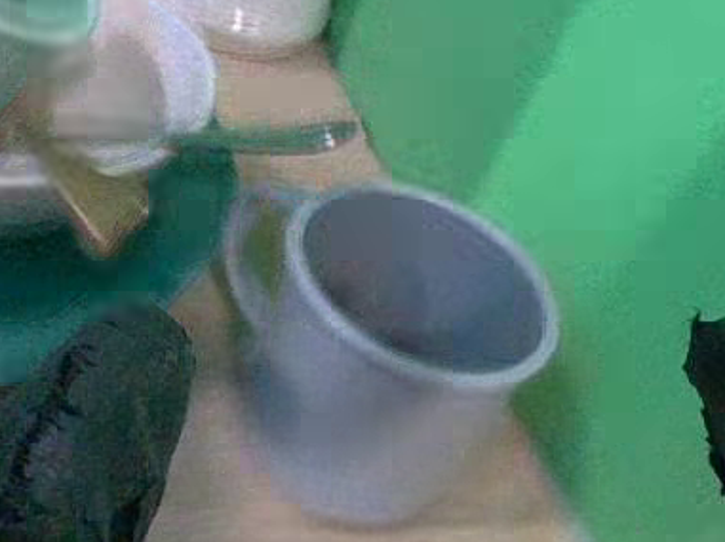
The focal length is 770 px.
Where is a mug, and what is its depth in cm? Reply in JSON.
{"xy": [354, 442], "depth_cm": 20.8}
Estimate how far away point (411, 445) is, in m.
0.21
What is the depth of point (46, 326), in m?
0.21
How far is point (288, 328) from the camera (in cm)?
20.7
